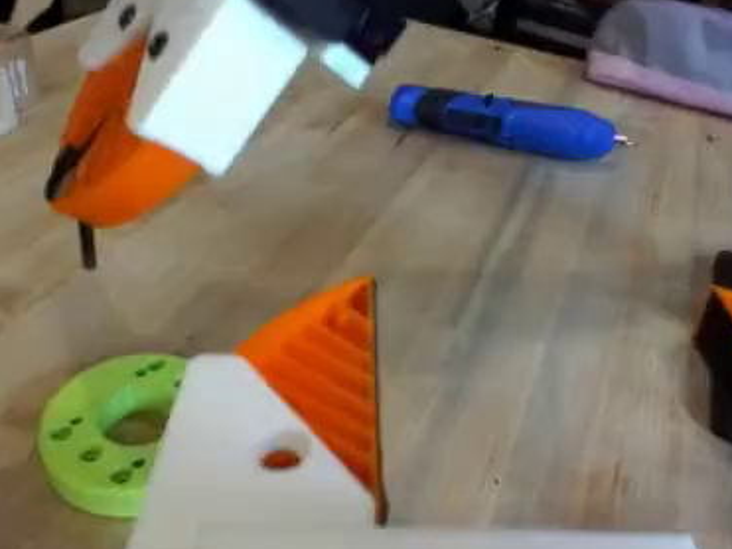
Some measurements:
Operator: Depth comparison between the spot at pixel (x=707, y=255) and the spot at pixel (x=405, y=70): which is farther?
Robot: The spot at pixel (x=405, y=70).
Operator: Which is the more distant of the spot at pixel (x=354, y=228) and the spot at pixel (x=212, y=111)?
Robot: The spot at pixel (x=354, y=228).
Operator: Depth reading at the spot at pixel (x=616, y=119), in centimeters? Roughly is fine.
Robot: Approximately 78 cm.
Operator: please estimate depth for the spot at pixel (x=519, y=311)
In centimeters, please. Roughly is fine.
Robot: Approximately 49 cm.
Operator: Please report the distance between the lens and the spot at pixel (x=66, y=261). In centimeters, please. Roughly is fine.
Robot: Approximately 48 cm.
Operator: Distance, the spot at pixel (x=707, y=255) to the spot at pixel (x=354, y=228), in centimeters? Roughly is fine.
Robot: Approximately 28 cm.
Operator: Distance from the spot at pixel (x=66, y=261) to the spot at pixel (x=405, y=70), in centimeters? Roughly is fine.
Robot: Approximately 49 cm.
